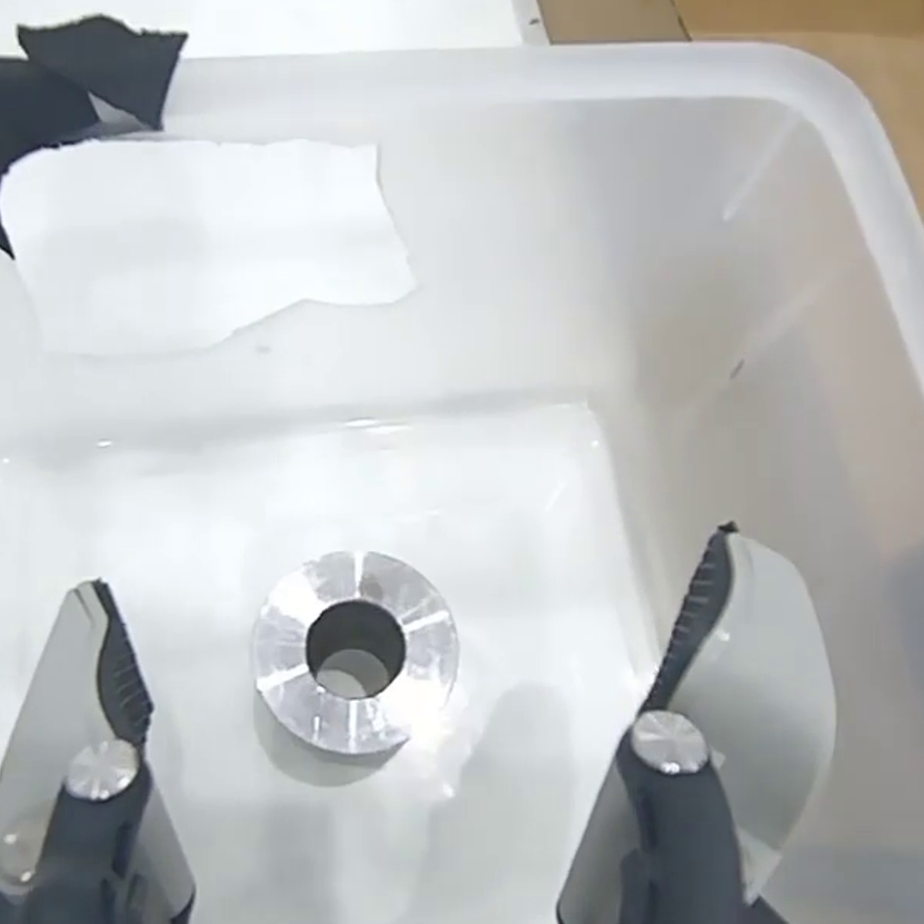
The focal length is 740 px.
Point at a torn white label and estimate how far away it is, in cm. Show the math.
Location: (205, 250)
Opposite edges: (22, 275), (379, 187)
Apparent size = √((379 − 22)² + (275 − 187)²) = 368 px
True size ≈ 6.9 cm
Distance = focal length × true size ÷ apparent size = 740 × 6.9 ÷ 368 = 13.9 cm
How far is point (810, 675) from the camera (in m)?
0.09
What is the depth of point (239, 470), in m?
0.20
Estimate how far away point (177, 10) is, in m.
0.24
